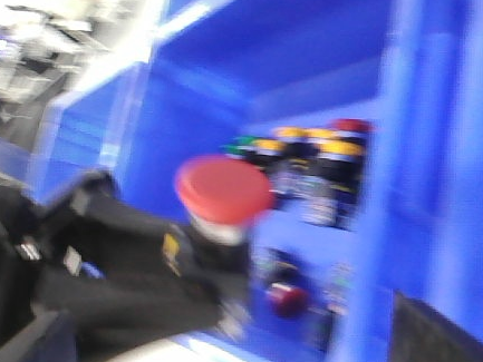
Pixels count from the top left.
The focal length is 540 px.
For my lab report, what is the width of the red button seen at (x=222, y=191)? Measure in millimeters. 36mm
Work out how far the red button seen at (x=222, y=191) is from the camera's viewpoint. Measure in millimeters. 207mm
